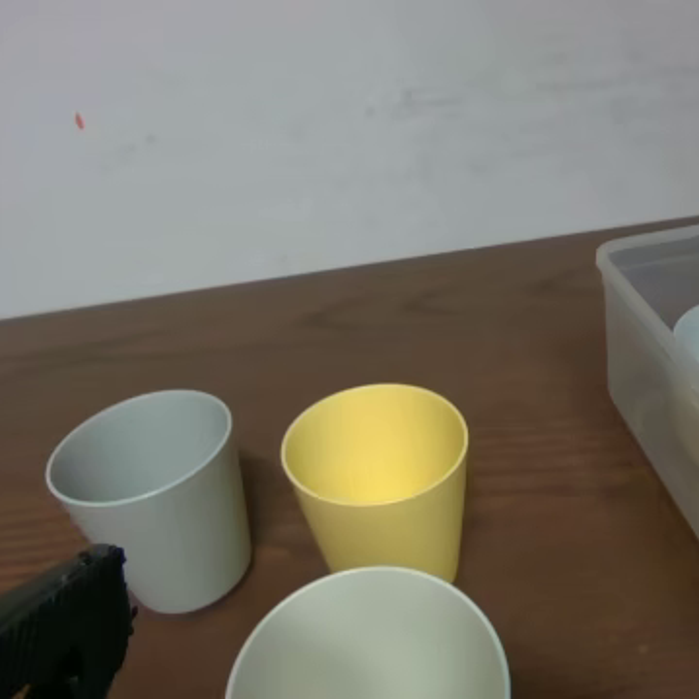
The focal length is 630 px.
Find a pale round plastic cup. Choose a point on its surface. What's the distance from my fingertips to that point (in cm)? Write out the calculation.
Where the fingertips would meet: pixel (410, 574), depth ≈ 9.5 cm
Pale round plastic cup: pixel (142, 474), depth ≈ 30.7 cm
Forward = object depth − fingertip depth = 30.7 − 9.5 = 21.2 cm
Right of the fingertips ≈ -13.3 cm
Down from the fingertips ≈ 2.7 cm
Straight-line distance = √(forward² + right² + down²) = √(21.2² + (-13.3)² + 2.7²) = 25.2 cm
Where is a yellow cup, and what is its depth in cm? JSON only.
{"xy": [375, 445], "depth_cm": 30.0}
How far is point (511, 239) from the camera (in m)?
0.600
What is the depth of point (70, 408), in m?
0.448
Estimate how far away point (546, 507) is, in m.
0.328
